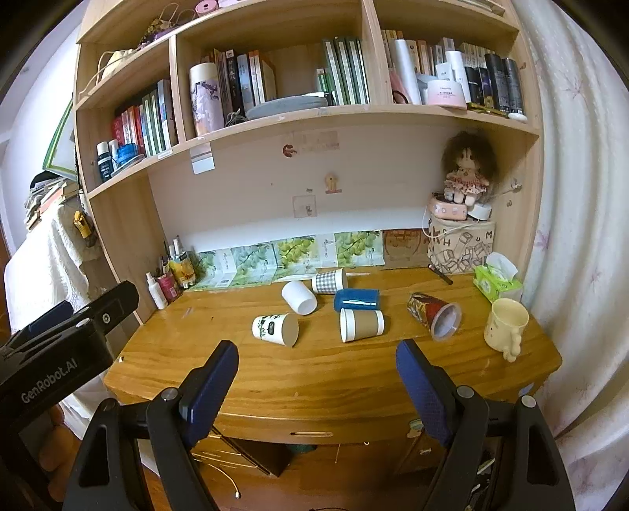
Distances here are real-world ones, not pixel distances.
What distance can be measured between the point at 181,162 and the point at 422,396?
34.19 inches

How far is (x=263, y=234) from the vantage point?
0.780 m

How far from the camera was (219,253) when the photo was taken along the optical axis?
0.822 meters

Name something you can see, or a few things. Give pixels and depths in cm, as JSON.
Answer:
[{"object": "cream mug", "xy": [505, 328], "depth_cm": 35.5}, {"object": "pen holder", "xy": [173, 275], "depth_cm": 74.7}, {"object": "doll", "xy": [466, 171], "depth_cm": 54.9}, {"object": "brown-sleeved cup", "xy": [362, 324], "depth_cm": 47.3}, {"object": "plain white cup", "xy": [299, 297], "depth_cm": 58.4}, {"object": "green tissue pack", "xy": [497, 277], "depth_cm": 49.8}]

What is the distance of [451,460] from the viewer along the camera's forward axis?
0.045m

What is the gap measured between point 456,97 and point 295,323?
1.862 feet

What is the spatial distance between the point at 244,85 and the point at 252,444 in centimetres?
100.3

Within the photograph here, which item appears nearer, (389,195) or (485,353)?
(485,353)

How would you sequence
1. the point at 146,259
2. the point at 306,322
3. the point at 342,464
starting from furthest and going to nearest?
the point at 342,464
the point at 146,259
the point at 306,322

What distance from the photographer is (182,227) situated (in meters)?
0.776

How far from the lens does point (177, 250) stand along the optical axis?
2.445 feet

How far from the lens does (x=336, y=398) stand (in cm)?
38.7

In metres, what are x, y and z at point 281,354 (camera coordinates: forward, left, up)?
(0.496, 0.078, -0.164)

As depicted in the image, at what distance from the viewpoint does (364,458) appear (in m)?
0.815

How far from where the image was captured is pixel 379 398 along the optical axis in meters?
0.374

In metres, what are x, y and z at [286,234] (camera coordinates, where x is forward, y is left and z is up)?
(0.776, 0.103, 0.139)

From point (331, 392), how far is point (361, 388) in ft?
0.174

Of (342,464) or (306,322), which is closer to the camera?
(306,322)
